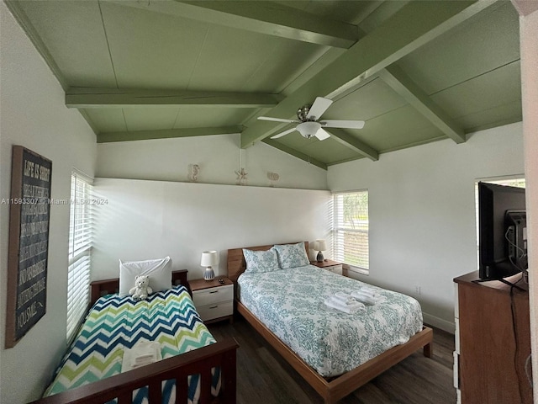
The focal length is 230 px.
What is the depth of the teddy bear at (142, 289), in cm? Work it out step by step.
Endpoints: (140, 275), (140, 300)
Real size ≈ 28.4 cm
Size in the image = 300 - 275 = 25 px
Depth = focal length * real size / size in the image = 230 * 28.4 / 25 = 261.3 cm
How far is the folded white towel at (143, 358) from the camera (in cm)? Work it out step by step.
Endpoints: (122, 360), (161, 347)
Real size ≈ 28.3 cm
Size in the image = sqrt((161 - 122)^2 + (360 - 347)^2) = 41 px
Depth = focal length * real size / size in the image = 230 * 28.3 / 41 = 158.8 cm
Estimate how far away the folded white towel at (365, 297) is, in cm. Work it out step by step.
Endpoints: (351, 292), (376, 302)
Real size ≈ 28.4 cm
Size in the image = sqrt((376 - 351)^2 + (302 - 292)^2) = 27 px
Depth = focal length * real size / size in the image = 230 * 28.4 / 27 = 241.9 cm
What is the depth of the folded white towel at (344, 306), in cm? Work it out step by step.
Endpoints: (324, 302), (362, 307)
Real size ≈ 37.3 cm
Size in the image = sqrt((362 - 324)^2 + (307 - 302)^2) = 38 px
Depth = focal length * real size / size in the image = 230 * 37.3 / 38 = 225.8 cm
